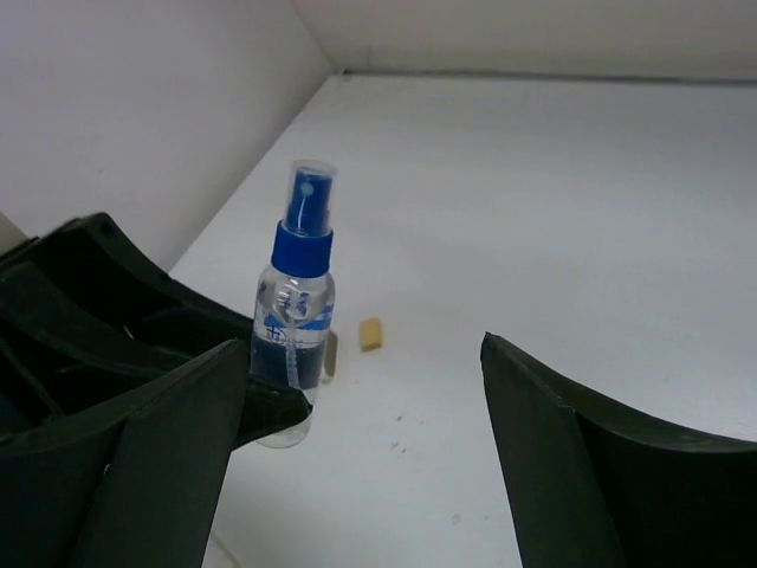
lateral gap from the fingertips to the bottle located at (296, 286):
left: 1.1in
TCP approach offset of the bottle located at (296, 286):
1.4in
